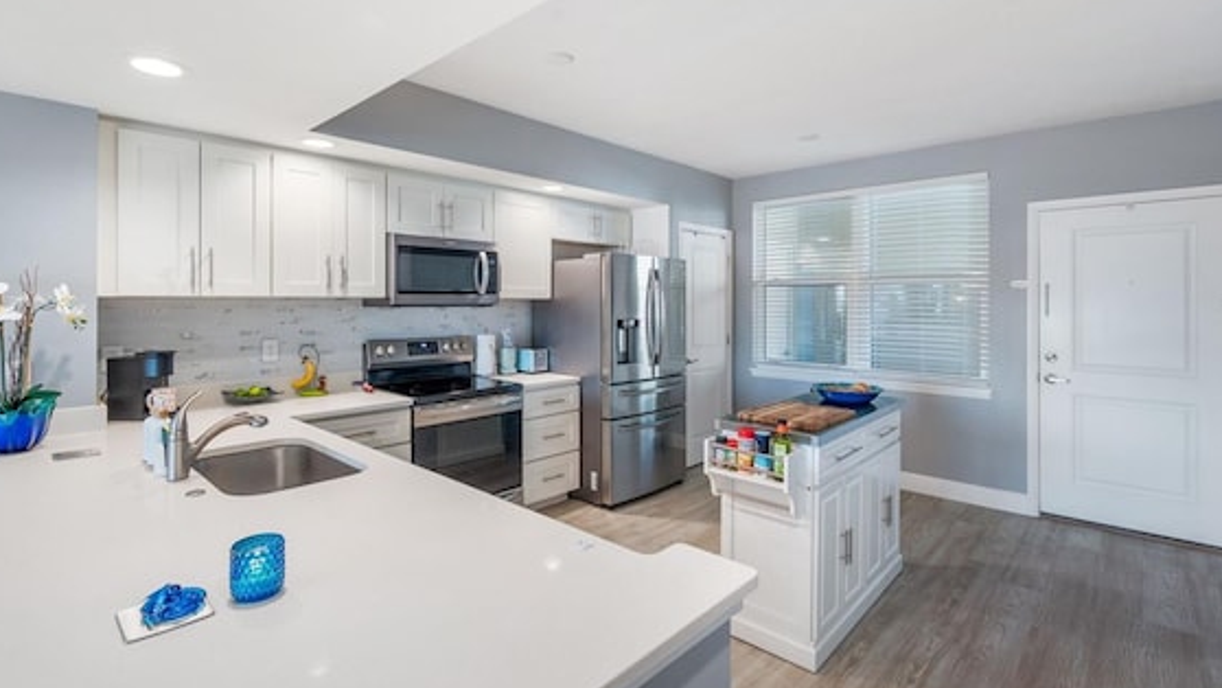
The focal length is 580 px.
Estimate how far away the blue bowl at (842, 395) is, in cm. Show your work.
Opposite edges: (812, 392), (881, 393)
True size: about 32.7 cm
Size in the image = sqrt((881 - 812)^2 + (393 - 392)^2) = 69 px
Distance = focal length * true size / size in the image = 580 * 32.7 / 69 = 274.9 cm
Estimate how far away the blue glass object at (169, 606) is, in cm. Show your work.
Opposite edges: (139, 611), (206, 593)
True size: about 11.7 cm
Size in the image = sqrt((206 - 139)^2 + (611 - 593)^2) = 69 px
Distance = focal length * true size / size in the image = 580 * 11.7 / 69 = 98.3 cm
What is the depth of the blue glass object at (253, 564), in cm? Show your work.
Opposite edges: (257, 532), (257, 604)
True size: about 12.7 cm
Size in the image = 604 - 532 = 72 px
Distance = focal length * true size / size in the image = 580 * 12.7 / 72 = 102.3 cm
